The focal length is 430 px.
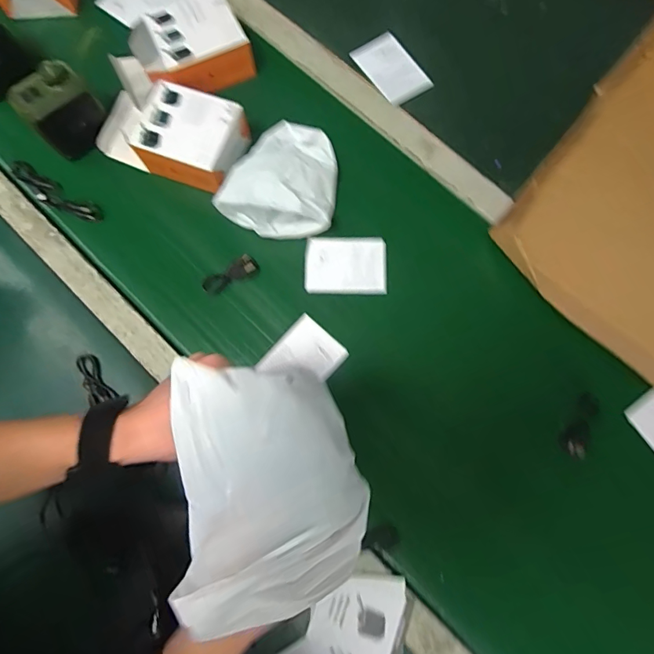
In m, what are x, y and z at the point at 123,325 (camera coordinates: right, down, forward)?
(-0.250, -0.002, 0.526)

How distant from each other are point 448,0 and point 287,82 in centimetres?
26.2

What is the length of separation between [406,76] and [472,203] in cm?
21.2

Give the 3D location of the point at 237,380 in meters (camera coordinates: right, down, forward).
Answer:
(-0.053, 0.032, 0.256)

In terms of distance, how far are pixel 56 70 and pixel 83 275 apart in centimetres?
24.2

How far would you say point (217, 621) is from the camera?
0.214m

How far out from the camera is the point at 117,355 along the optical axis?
20.64 inches

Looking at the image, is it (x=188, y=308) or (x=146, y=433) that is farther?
(x=188, y=308)

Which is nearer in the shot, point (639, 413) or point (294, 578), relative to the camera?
point (294, 578)

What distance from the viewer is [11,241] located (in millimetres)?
563

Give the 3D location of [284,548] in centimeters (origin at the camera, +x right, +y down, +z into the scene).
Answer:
(-2.3, 12.1, 23.5)

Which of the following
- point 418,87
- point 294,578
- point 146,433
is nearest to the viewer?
point 294,578

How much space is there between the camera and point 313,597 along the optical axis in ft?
0.730

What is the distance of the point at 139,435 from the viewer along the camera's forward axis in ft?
0.984

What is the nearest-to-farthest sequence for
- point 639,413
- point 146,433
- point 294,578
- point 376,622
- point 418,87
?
point 294,578 < point 146,433 < point 376,622 < point 639,413 < point 418,87

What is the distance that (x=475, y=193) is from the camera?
0.561m

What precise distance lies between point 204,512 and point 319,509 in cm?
7.1

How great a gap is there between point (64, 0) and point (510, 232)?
2.305 ft

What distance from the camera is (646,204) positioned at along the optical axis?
57.2 centimetres

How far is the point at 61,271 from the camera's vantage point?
55.0cm

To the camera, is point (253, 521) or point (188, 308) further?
point (188, 308)

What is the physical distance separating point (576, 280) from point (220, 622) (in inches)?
22.83

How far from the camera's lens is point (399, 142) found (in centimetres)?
58.6
